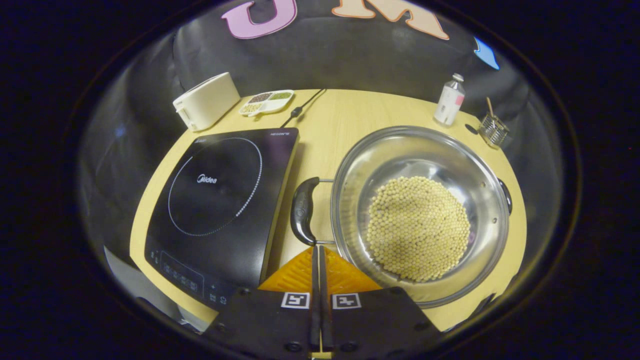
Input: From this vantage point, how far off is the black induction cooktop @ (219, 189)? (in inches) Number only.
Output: 7.8
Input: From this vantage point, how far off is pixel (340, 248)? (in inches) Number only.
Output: 5.3
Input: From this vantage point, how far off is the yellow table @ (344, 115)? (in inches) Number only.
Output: 14.5
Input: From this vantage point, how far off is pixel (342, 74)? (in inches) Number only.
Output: 16.0
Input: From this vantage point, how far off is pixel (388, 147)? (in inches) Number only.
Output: 8.6
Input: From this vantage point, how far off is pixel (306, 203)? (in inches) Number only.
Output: 6.3
